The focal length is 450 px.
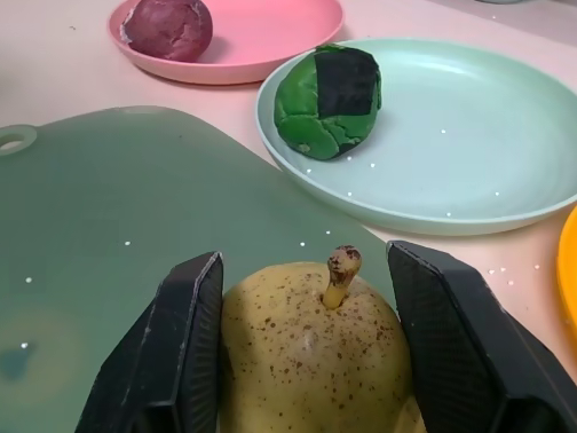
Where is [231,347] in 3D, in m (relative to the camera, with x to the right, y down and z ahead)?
(-0.011, 0.025, 0.085)

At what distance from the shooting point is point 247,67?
31.2 centimetres

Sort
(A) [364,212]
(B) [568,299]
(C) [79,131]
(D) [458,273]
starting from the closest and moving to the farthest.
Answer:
(D) [458,273], (B) [568,299], (A) [364,212], (C) [79,131]

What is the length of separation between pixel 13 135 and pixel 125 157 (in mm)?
81

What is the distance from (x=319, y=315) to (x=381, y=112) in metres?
0.240

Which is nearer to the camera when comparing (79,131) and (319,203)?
(319,203)

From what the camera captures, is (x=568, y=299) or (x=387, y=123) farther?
(x=387, y=123)

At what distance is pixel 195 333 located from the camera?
0.227 ft

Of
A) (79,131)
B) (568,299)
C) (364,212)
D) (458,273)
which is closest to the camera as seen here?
(458,273)

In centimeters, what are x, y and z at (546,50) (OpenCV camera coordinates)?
(21.5, -13.8, 39.3)

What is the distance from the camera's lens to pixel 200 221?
0.221m

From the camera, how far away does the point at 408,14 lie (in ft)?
1.468

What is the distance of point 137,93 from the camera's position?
0.323 meters

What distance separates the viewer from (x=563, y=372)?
6.3 centimetres

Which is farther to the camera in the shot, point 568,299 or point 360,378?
point 568,299

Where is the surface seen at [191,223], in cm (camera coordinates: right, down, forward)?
(-4.8, 0.4, 22.0)

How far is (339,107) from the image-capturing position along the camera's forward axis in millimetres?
238

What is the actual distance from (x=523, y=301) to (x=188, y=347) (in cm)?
17.6

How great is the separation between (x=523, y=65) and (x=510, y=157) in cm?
8.0

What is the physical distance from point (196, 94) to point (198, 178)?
0.335 ft

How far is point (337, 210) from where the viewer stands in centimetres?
23.1

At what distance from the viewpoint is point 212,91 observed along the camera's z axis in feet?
1.075

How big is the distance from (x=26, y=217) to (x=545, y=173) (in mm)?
272
